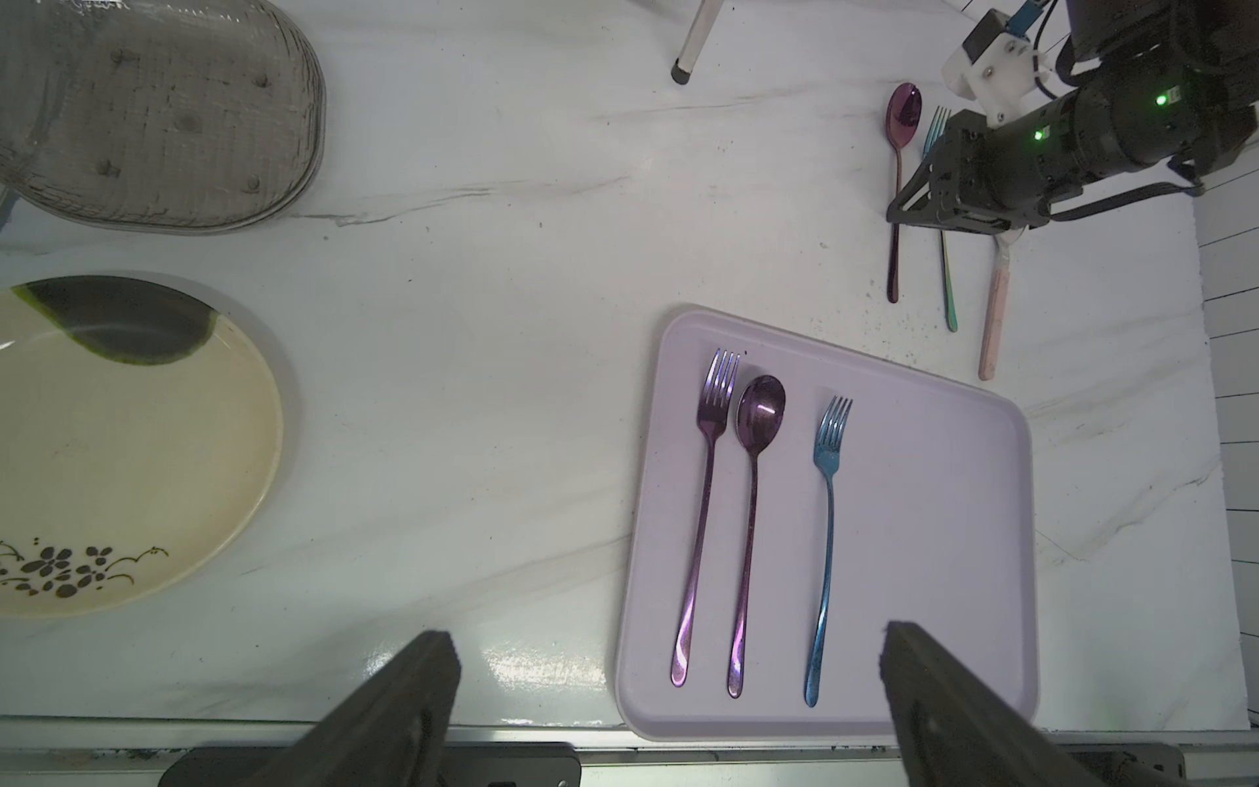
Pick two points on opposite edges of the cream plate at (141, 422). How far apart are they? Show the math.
Real size ≈ 14.4 cm
Edge pixels: (141, 281), (141, 595)
Size in the image = 595 - 281 = 314 px
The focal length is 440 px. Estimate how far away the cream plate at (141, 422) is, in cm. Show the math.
Depth = focal length * real size / size in the image = 440 * 14.4 / 314 = 20.2 cm
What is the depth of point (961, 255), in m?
0.44
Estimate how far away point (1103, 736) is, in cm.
42.2
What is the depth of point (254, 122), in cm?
25.6
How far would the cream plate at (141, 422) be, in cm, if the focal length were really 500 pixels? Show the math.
Depth = focal length * real size / size in the image = 500 * 14.4 / 314 = 22.9 cm
